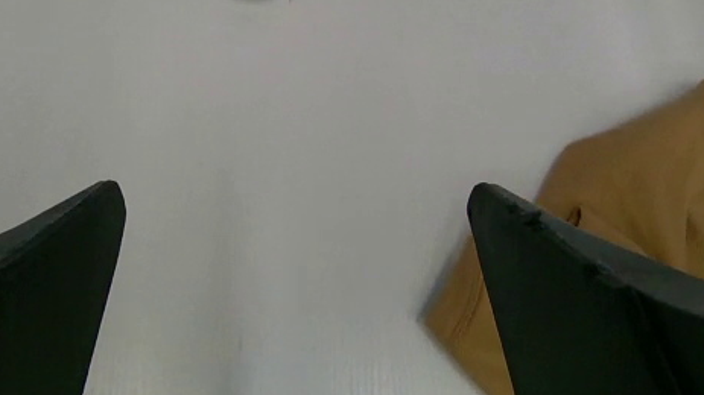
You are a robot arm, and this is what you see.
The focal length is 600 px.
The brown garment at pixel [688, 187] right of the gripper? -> yes
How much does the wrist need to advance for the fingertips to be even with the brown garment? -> 17 cm
